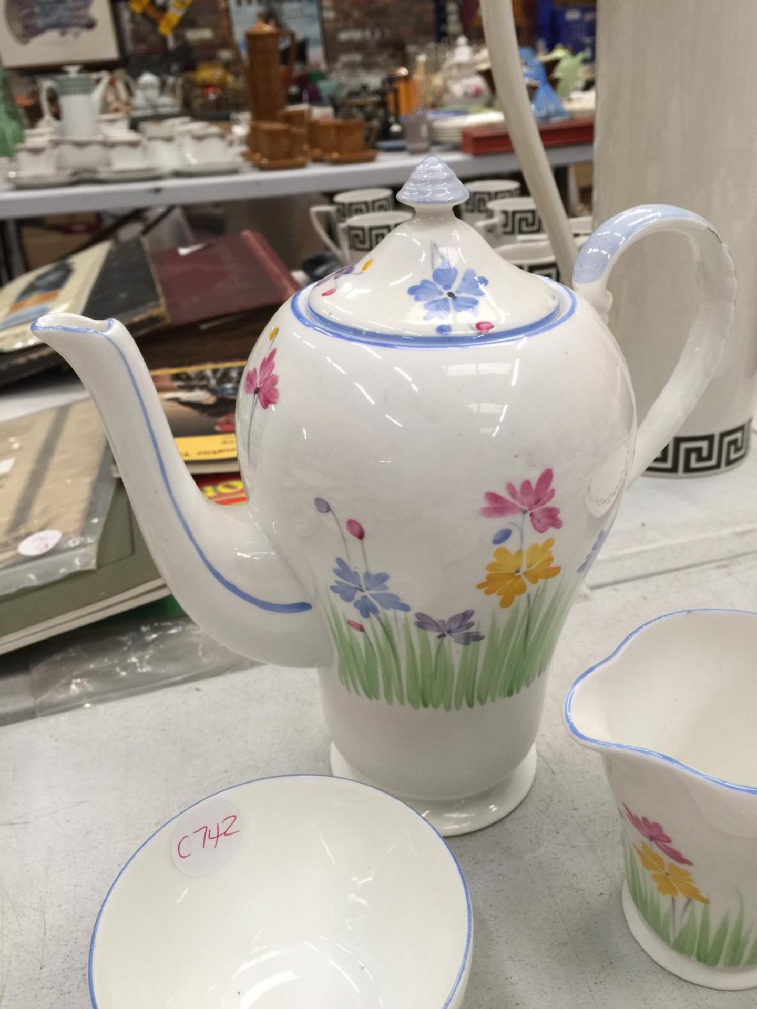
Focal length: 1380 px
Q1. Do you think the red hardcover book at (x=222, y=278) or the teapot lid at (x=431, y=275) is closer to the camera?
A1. teapot lid

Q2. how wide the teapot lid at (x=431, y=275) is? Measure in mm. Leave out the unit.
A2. 84

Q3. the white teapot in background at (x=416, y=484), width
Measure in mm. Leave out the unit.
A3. 220

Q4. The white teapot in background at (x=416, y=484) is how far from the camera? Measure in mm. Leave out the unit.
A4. 454

